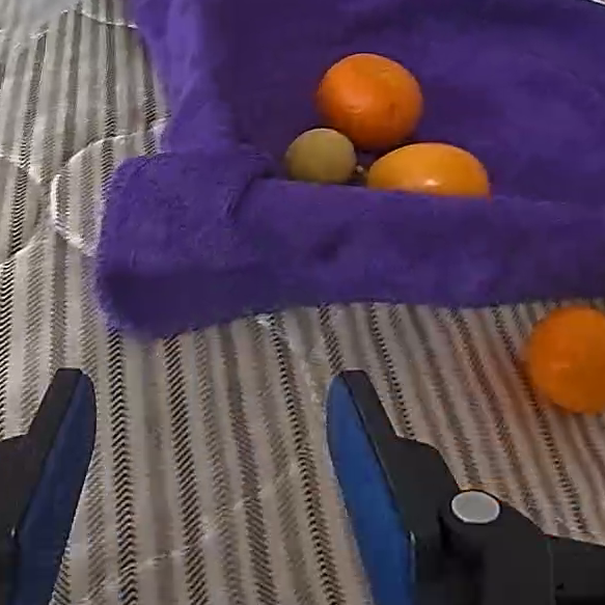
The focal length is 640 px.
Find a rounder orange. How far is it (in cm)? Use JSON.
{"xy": [581, 358], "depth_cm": 16.2}
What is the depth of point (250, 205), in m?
0.164
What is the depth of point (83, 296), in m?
0.184
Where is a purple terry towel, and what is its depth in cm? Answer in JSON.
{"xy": [570, 97], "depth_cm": 30.3}
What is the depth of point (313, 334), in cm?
18.6
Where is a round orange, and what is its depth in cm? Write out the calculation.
Position in the image: (367, 97)
Opposite edges: (329, 69), (412, 130)
Size in pixels = √((412 − 329)² + (130 − 69)²) = 103 px
Real size ≈ 3.9 cm
Distance = focal length × real size / size in pixels = 640 × 3.9 / 103 = 24.2 cm
